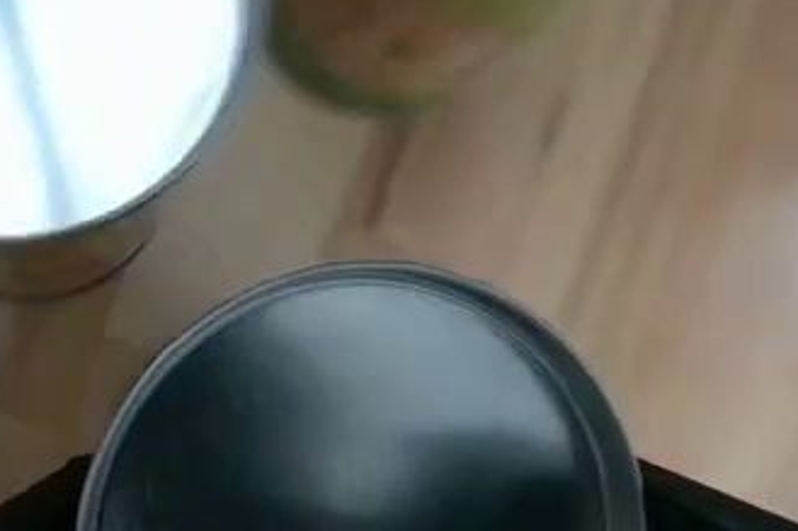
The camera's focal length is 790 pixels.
At what distance from the camera does the can at (362,520) appear in centimetres? Leave out the unit.
Answer: 9.2
